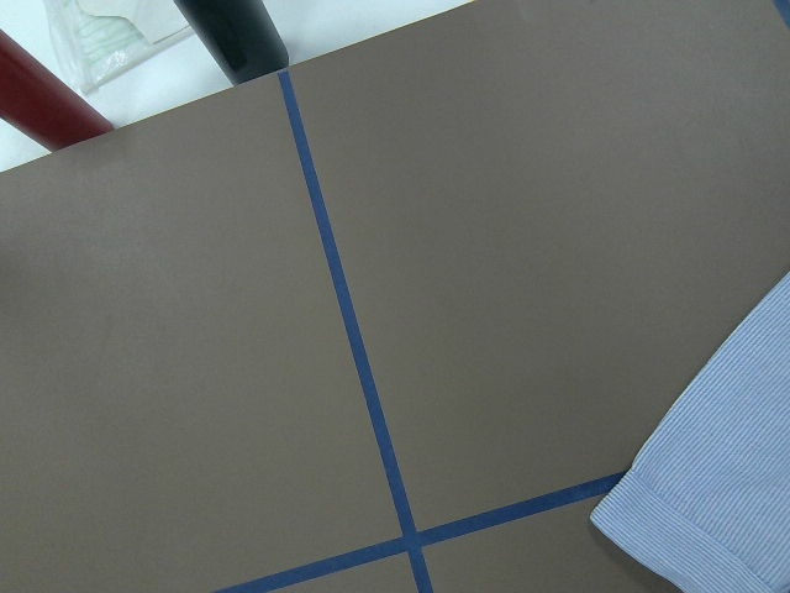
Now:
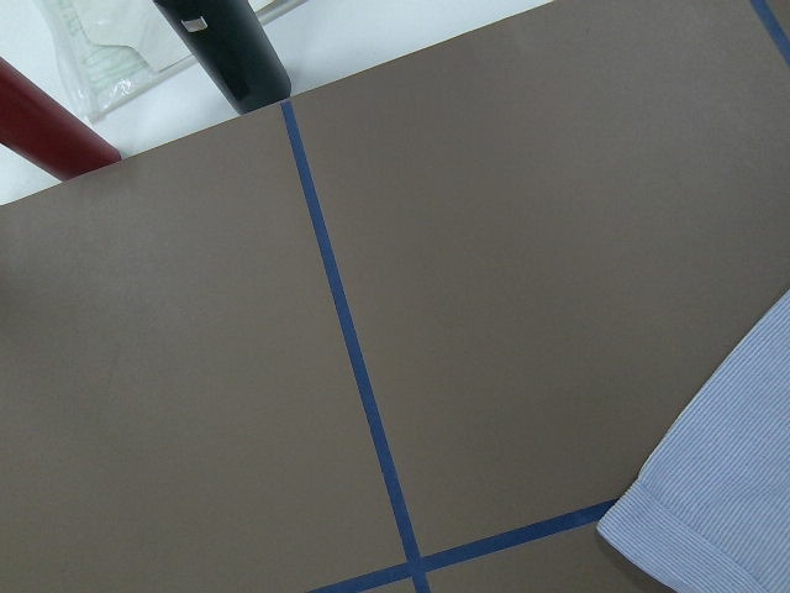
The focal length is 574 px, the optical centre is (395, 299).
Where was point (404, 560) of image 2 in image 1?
[400, 535]
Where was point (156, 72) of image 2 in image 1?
[150, 43]
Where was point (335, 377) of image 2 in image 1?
[331, 350]
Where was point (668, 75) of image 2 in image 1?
[674, 48]
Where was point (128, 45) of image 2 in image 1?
[123, 15]
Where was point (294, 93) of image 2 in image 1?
[292, 63]
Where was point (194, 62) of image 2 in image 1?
[191, 33]
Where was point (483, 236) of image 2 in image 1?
[484, 209]
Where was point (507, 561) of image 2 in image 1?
[505, 536]
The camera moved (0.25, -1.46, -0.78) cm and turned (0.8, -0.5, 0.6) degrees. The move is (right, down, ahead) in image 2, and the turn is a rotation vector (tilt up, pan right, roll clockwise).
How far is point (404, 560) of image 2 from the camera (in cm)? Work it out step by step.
Same point in image 1: (400, 535)
Lens distortion: small
Without the rotation = (400, 535) rotated by (-0.8, 0.5, -0.6) degrees = (408, 544)
Disparity in y = 544 - 560 = -16 px
Pixels from centre = 544 - 299 = 245 px
Depth = (focal length * move down - pixels from centre * move ahead) / disparity = (574 * (-1.46) - 245 * (-0.78)) / (-16) = (-838.04 - (-191.1)) / (-16) = -646.94 / (-16) = 40.4 cm
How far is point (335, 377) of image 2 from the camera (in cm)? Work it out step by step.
Same point in image 1: (331, 350)
Lens distortion: small
Without the rotation = (331, 350) rotated by (-0.8, 0.5, -0.6) degrees = (337, 359)
Disparity in y = 359 - 377 = -18 px
Pixels from centre = 359 - 299 = 60 px
Depth = (focal length * move down - pixels from centre * move ahead) / disparity = (574 * (-1.46) - 60 * (-0.78)) / (-18) = (-838.04 - (-46.8)) / (-18) = -791.24 / (-18) = 44.0 cm
